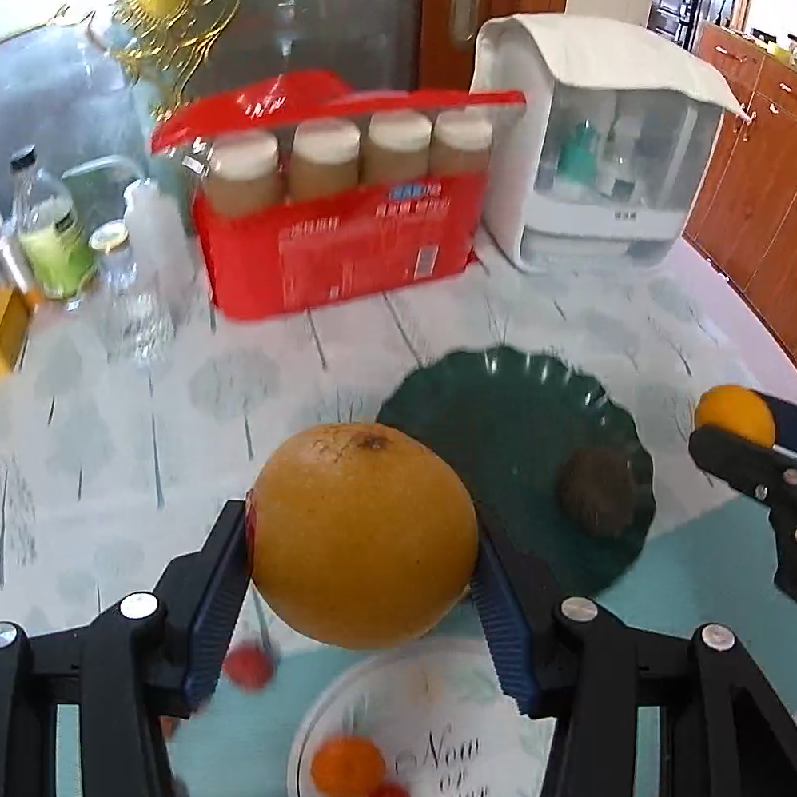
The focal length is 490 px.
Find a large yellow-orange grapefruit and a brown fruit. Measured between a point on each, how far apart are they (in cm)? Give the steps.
Large yellow-orange grapefruit: at (364, 535), depth ~ 8.7 cm
Brown fruit: at (597, 490), depth ~ 32.5 cm
Difference across the image ~ 18.4 cm
Depth difference = 32.5 - 8.7 = 23.8 cm
Straight-line distance = sqrt(difference across the image**2 + depth difference**2) = sqrt(18.4**2 + 23.8**2) = 30.1 cm
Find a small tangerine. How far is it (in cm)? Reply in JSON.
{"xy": [345, 766], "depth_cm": 22.6}
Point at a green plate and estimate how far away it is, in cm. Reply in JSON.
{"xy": [482, 423], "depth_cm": 40.9}
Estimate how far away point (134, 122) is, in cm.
48.6
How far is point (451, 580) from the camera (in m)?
0.092
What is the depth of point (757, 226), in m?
1.379
